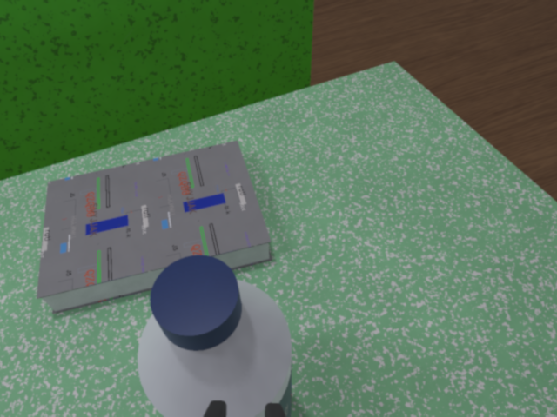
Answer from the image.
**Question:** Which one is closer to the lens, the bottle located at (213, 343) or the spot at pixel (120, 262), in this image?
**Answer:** The bottle located at (213, 343).

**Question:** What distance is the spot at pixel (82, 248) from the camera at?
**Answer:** Close to 31cm.

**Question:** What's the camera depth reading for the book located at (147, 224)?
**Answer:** It's about 32cm away.

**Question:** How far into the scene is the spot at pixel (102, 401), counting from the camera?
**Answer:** It's 26cm away.

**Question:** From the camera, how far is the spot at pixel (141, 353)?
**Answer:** 17cm.

